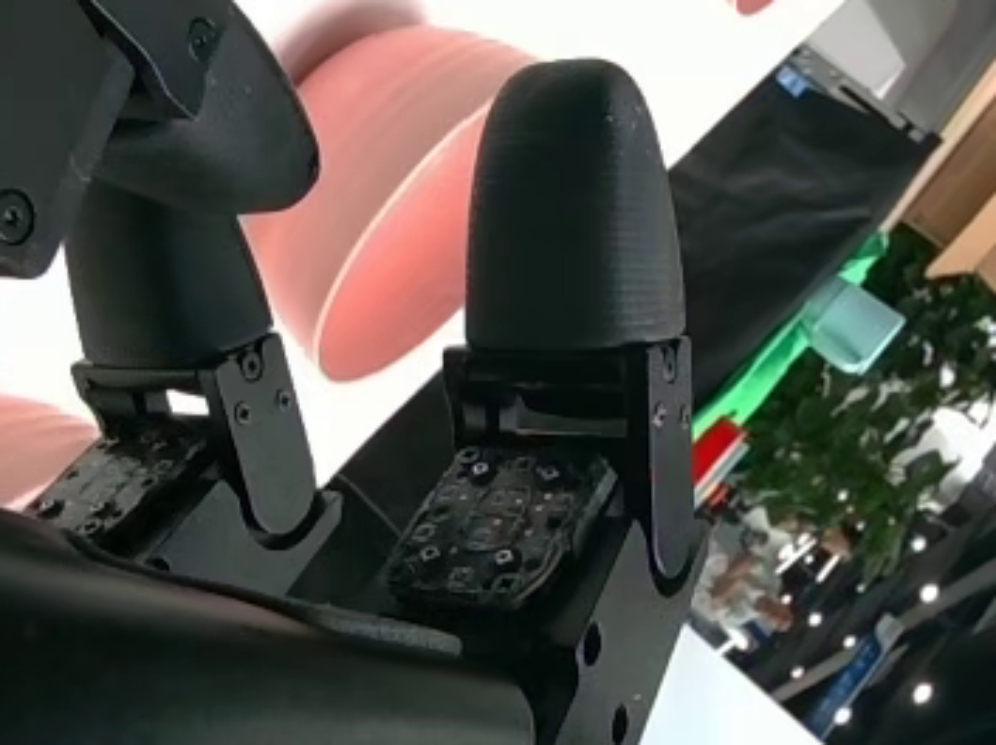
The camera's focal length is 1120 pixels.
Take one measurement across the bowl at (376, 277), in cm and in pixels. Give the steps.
Actual size ~ 11.5 cm
Edges: (322, 370), (421, 25)
Size in the image = sqrt((421 - 322)**2 + (370 - 25)**2) = 359 px
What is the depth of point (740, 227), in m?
1.109
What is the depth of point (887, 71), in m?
2.228
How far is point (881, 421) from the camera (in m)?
4.143
